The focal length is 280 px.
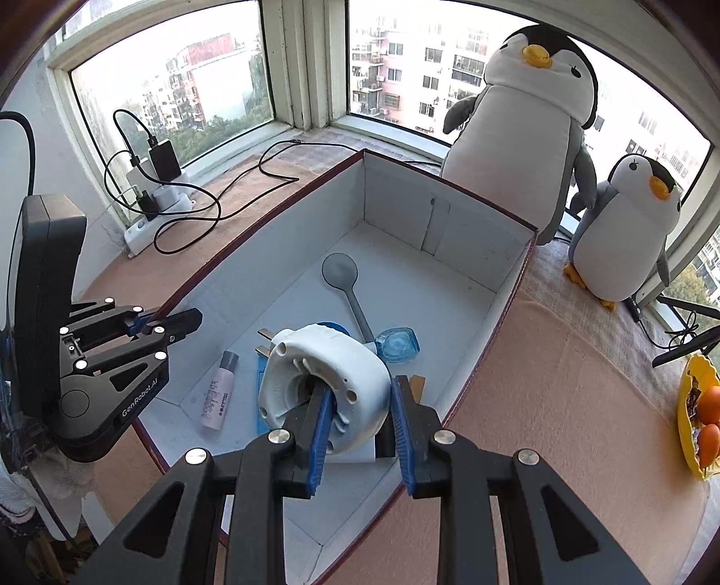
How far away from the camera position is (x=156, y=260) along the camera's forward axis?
0.31m

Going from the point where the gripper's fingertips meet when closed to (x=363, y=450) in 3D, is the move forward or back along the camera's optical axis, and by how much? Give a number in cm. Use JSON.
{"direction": "forward", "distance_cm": 5.8}

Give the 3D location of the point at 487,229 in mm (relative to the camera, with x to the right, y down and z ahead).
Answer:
(119, -78, 234)

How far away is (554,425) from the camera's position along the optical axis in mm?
212

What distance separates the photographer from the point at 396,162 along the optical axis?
242 millimetres

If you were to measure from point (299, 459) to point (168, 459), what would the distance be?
0.12 m

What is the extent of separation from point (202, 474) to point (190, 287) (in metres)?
0.15

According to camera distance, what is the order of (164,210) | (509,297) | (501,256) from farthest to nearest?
(164,210) → (501,256) → (509,297)

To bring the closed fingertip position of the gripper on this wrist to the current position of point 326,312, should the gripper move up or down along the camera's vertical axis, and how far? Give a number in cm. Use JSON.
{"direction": "up", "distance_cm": 3.6}

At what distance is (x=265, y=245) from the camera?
0.715ft

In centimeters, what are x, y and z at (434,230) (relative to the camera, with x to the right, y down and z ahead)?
(7.8, -8.7, 28.1)

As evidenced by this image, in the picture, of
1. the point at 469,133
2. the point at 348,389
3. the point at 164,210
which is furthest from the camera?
the point at 164,210

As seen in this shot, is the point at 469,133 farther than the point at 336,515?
Yes

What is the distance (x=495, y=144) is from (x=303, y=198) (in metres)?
0.23

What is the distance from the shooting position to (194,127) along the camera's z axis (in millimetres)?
358

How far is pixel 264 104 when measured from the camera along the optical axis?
0.44 metres

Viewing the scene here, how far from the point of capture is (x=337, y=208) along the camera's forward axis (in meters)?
0.28

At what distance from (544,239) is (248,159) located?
20.19 inches

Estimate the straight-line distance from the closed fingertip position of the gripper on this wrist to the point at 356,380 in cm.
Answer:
2.8

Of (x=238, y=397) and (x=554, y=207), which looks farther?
(x=554, y=207)

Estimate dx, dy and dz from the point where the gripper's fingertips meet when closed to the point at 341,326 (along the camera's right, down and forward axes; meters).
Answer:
(-0.020, -0.023, 0.121)

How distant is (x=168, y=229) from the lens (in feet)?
1.13

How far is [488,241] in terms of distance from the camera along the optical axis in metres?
0.24

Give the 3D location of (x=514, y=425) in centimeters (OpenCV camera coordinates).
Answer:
(14.2, 10.5, 21.6)

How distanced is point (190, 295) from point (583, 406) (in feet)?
1.27

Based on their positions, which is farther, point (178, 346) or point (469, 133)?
point (469, 133)

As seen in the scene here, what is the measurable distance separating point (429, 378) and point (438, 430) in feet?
0.53
